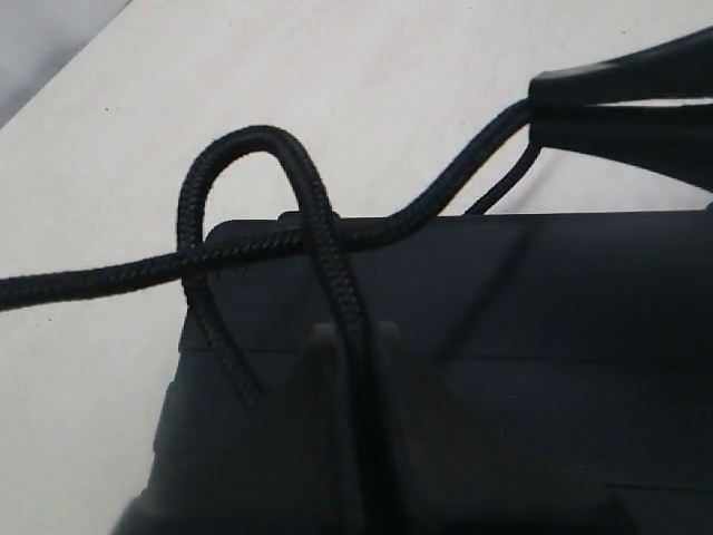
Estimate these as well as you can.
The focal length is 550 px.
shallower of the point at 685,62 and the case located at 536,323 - the point at 685,62
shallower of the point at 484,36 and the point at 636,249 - the point at 636,249
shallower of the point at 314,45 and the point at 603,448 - the point at 603,448
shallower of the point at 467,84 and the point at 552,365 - the point at 552,365
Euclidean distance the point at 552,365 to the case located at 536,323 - 0.015 meters
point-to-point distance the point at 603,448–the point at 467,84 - 0.236 meters
